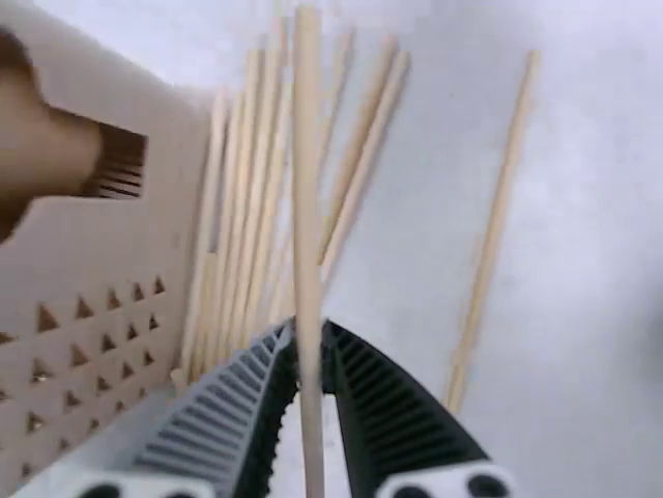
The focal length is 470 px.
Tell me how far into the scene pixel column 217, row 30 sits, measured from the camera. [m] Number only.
0.217
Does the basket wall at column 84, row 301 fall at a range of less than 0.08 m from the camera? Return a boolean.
false
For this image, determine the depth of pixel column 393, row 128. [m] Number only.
0.208
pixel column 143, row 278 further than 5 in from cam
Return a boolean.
true
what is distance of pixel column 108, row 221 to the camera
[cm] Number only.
16.5
